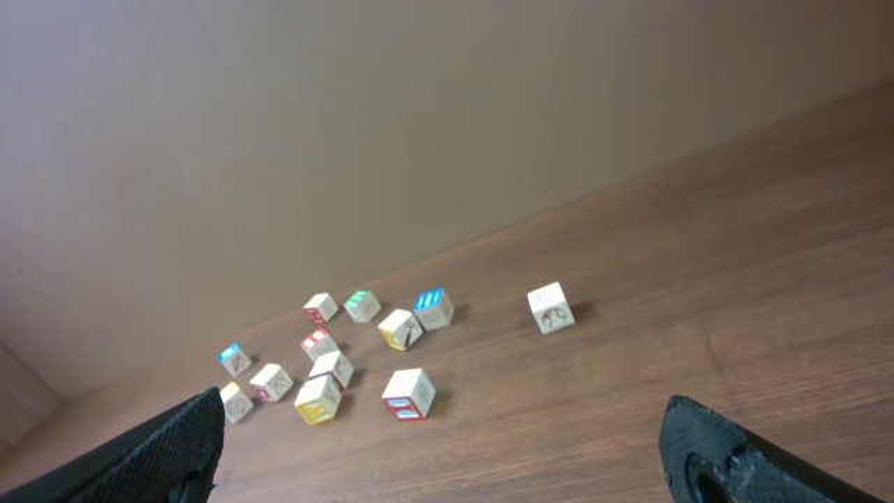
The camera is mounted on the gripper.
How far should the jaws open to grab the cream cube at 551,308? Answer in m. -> It measures about 0.029 m.
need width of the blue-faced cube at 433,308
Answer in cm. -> The blue-faced cube at 433,308: about 3.7 cm.
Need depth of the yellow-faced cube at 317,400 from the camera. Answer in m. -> Depth: 0.423 m.
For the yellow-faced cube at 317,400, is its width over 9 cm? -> No
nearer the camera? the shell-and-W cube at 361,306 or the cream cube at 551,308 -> The cream cube is the nearer one.
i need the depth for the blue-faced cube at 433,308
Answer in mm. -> 473 mm from the camera.
